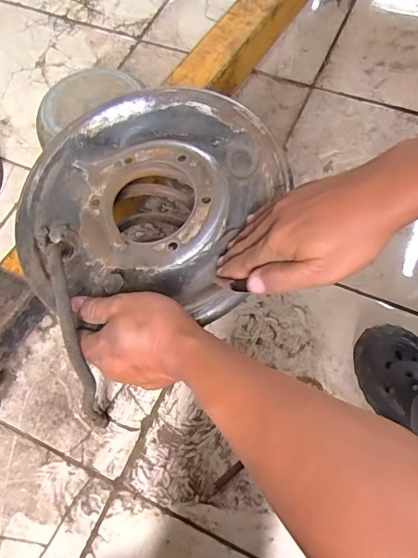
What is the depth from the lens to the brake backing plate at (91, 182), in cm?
42.6
